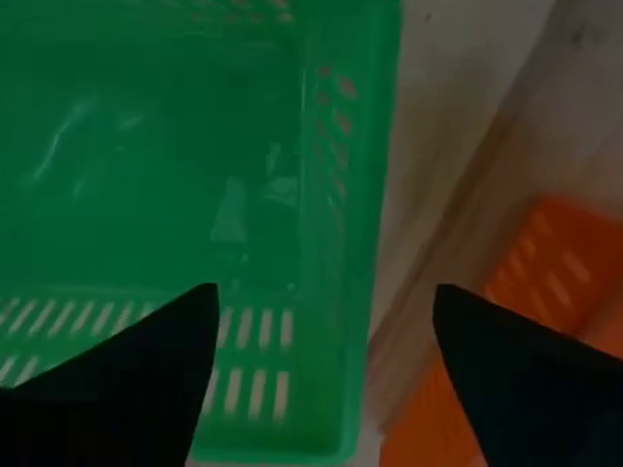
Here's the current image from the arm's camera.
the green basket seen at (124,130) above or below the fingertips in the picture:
above
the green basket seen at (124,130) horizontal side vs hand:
left
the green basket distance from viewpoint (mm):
140
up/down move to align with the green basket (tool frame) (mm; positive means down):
-37
